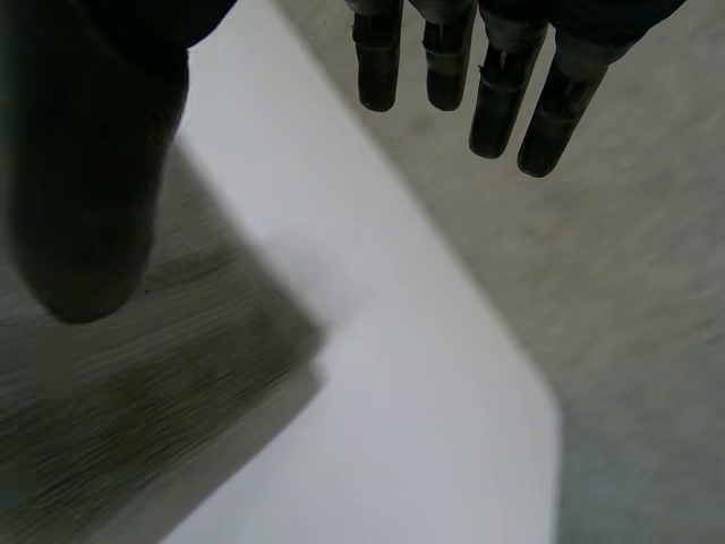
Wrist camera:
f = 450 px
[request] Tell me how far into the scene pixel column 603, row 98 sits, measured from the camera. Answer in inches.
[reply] 20 inches
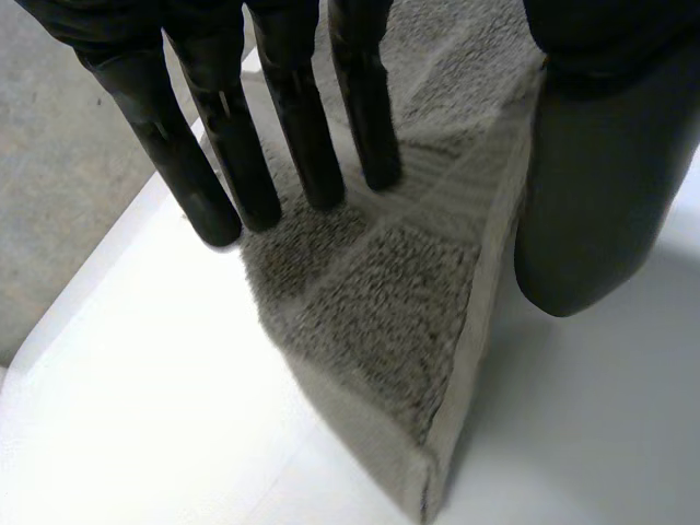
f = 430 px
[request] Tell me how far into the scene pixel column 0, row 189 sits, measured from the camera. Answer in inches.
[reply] 20 inches
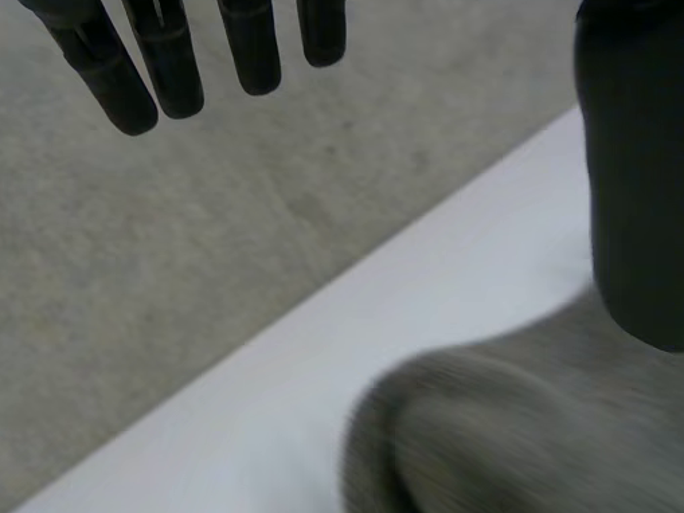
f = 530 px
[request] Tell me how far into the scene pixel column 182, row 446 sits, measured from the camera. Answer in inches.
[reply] 21 inches
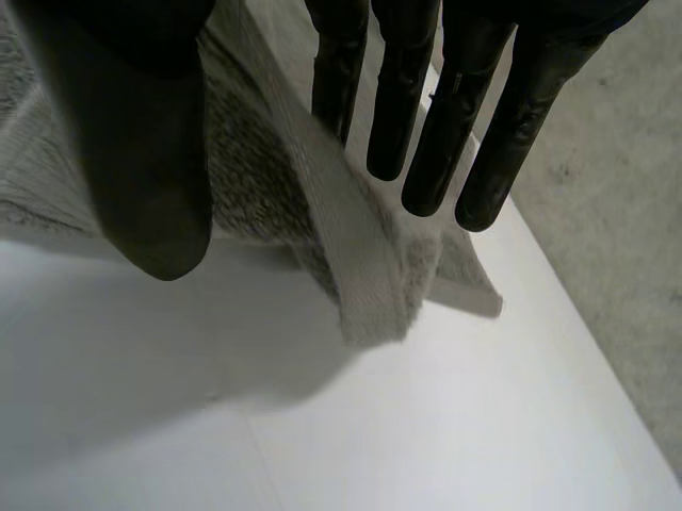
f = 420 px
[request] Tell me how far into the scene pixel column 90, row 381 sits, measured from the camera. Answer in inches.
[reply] 5 inches
